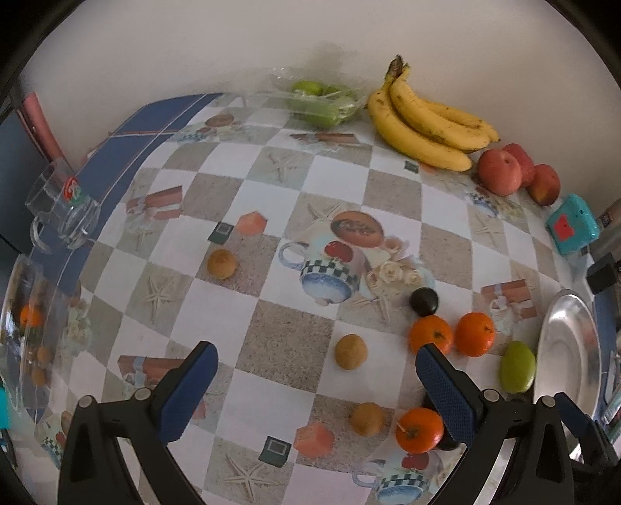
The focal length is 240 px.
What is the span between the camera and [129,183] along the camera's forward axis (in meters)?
0.26

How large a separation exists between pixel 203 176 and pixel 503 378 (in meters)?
0.40

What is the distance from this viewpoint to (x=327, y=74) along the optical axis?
0.31 meters

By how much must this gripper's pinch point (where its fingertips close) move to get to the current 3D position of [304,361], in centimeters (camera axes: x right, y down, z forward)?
(-0.8, 3.5, 4.8)

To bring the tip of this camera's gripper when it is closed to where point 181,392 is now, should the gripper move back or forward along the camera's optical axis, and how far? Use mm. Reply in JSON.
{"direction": "back", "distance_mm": 61}

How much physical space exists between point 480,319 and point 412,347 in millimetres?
67

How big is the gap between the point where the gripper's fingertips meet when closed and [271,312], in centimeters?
7.3

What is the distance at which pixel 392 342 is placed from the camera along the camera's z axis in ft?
0.61

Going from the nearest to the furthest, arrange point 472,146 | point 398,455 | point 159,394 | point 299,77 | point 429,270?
point 159,394
point 398,455
point 429,270
point 472,146
point 299,77

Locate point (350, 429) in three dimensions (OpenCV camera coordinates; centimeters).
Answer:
(2.8, 12.2, 15.6)

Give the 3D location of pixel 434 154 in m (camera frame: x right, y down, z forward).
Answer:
(0.159, -0.158, 0.258)

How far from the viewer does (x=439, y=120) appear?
0.23 m

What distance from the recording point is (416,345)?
0.17m

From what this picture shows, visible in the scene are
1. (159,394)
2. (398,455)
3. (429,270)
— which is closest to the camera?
(159,394)

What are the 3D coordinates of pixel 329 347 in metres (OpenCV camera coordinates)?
(0.012, 0.059, 0.184)

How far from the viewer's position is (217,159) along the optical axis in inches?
10.24

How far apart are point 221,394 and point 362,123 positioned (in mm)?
396

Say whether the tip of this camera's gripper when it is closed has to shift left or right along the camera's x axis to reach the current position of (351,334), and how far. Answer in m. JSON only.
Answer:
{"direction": "right", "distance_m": 0.028}

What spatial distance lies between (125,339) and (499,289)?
15.58 inches

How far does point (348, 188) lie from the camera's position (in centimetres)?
24.8

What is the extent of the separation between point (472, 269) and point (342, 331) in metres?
0.16

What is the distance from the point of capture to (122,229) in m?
0.22

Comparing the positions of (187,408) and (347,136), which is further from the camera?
(347,136)

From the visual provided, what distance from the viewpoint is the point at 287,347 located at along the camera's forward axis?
0.18 meters

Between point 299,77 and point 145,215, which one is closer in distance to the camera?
point 145,215

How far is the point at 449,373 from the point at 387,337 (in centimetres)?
11.1

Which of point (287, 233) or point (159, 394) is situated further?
point (287, 233)
